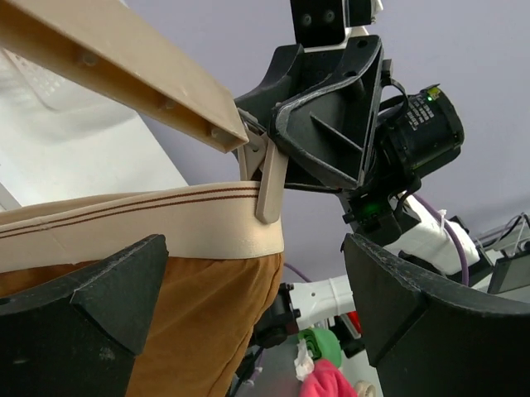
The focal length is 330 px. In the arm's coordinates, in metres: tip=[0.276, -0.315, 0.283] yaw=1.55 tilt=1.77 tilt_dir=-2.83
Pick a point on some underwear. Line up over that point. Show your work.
Underwear: at (224, 269)
Where the gripper would land: (236, 248)
Offset right in the image ≈ 0.007 m (as if seen from straight overhead; perspective puts the point's pixel left of the landing spot)
Offset up in the image ≈ 0.000 m
Image right, in the arm's axes = (cos(yaw), sin(yaw)) = (cos(1.55), sin(1.55)) = (0.021, 1.000)
Image up, in the arm's axes = (-sin(yaw), cos(yaw)) = (-1.000, 0.021)
Move = offset right × image right + offset up × image up = 0.007 × (0.021, 1.000) + 0.000 × (-1.000, 0.021) = (0.000, 0.007) m
Goal = tip + move = (0.276, -0.315) + (0.000, 0.007) = (0.276, -0.308) m
Length of the move = √(0.000² + 0.007²) = 0.007 m
Lined up before the move (within 0.02 m)? 0.007 < 0.02, so yes
